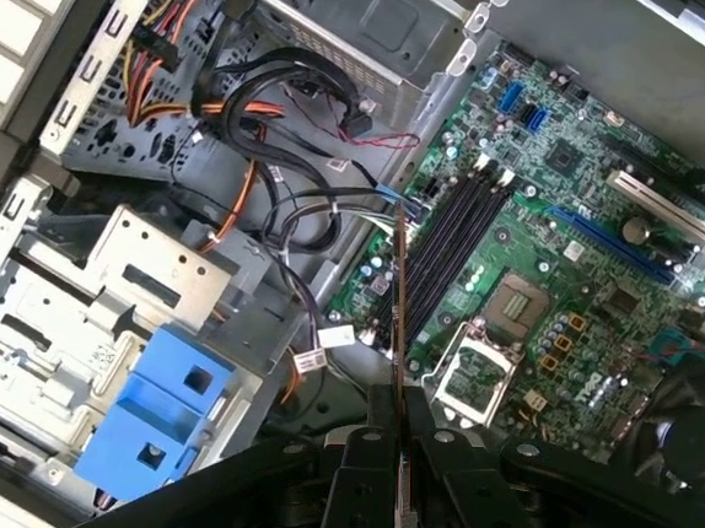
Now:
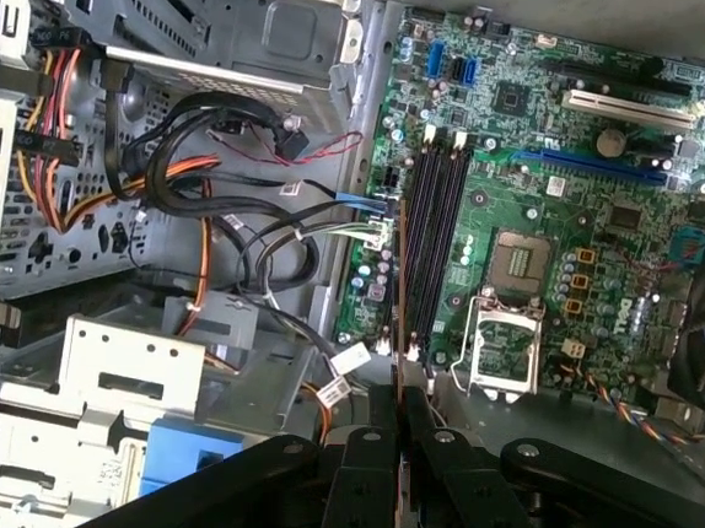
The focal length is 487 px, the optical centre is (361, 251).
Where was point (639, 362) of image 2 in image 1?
[587, 434]
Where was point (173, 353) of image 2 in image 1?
[201, 270]
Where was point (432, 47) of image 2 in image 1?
[512, 85]
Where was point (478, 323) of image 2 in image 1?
[460, 347]
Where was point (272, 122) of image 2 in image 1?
[351, 98]
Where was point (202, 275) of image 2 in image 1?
[234, 211]
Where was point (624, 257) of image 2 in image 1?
[609, 336]
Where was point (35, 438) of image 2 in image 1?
[46, 301]
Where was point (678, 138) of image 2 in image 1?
[696, 248]
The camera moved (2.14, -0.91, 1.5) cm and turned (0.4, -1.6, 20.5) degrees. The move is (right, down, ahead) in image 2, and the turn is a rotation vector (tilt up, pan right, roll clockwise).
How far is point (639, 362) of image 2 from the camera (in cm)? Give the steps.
In image 1: (587, 434)
Lens distortion: small
With the camera's turn undone = (587, 434) rotated by (-0.4, 1.6, -20.5) degrees = (656, 346)
Disparity in x = 656 − 639 = 17 px
Pixels from centre = 656 − 361 = 295 px
Depth = (focal length × move right − pixels from centre × move ahead) ÷ disparity = (487 × 2.14 − 295 × 1.5) ÷ 17 = (1042.18 − 442.5) ÷ 17 = 599.68 ÷ 17 = 35.3 cm
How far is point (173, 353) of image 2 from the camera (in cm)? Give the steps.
In image 1: (201, 270)
Lens distortion: small
With the camera's turn undone = (201, 270) rotated by (-0.4, 1.6, -20.5) degrees = (233, 325)
Disparity in x = 233 − 173 = 60 px
Pixels from centre = 233 − 361 = -128 px
Depth = (focal length × move right − pixels from centre × move ahead) ÷ disparity = (487 × 2.14 − (-128) × 1.5) ÷ 60 = (1042.18 − (-192)) ÷ 60 = 1234.18 ÷ 60 = 20.6 cm
